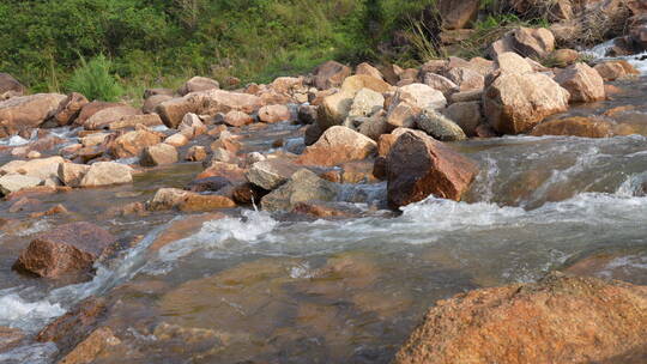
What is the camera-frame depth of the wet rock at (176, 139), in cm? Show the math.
Edges: (166, 137), (185, 144)
Real size across the line of sight ≈ 29.8 cm
Size in the image = √((185 - 166)² + (144 - 137)²) = 20 px
Focal length ≈ 620 px
Distance = focal length × real size / size in the image = 620 × 29.8 / 20 = 923.8 cm
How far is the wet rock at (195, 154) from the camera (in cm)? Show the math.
Edges: (185, 154), (207, 154)
Real size across the line of sight ≈ 27.7 cm
Size in the image = 207 - 185 = 22 px
Distance = focal length × real size / size in the image = 620 × 27.7 / 22 = 780.6 cm
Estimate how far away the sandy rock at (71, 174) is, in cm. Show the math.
Edges: (57, 170), (87, 170)
Real size across the line of sight ≈ 33.2 cm
Size in the image = 87 - 57 = 30 px
Distance = focal length × real size / size in the image = 620 × 33.2 / 30 = 686.1 cm
